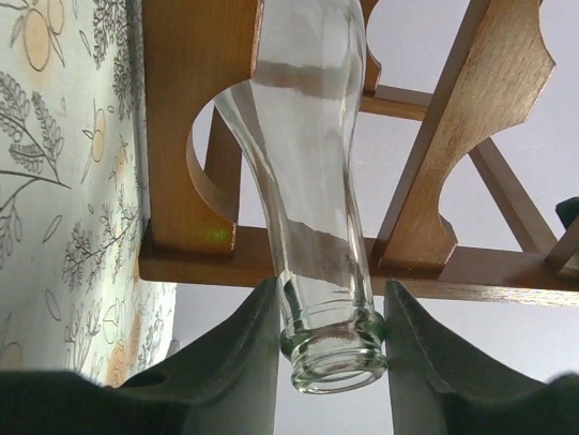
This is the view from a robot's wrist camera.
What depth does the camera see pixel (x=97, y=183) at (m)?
0.144
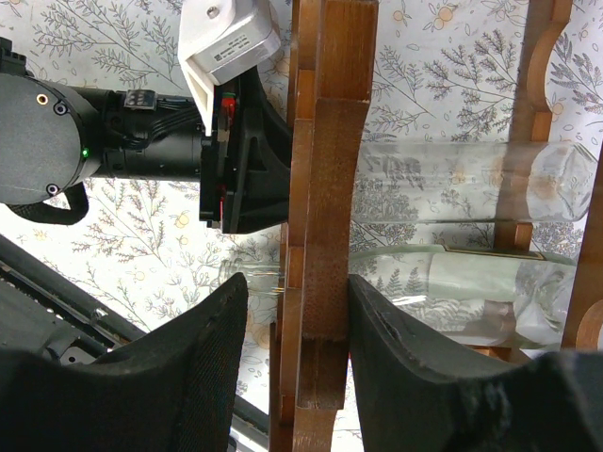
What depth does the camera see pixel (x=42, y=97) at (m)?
0.188
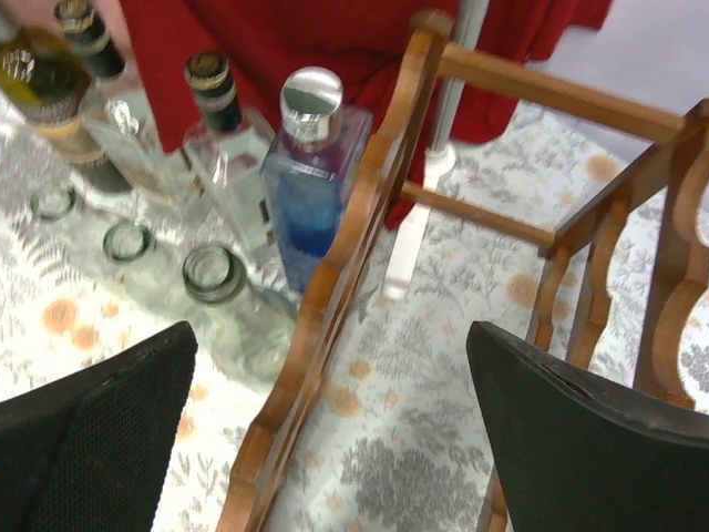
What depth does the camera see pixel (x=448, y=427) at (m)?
0.504
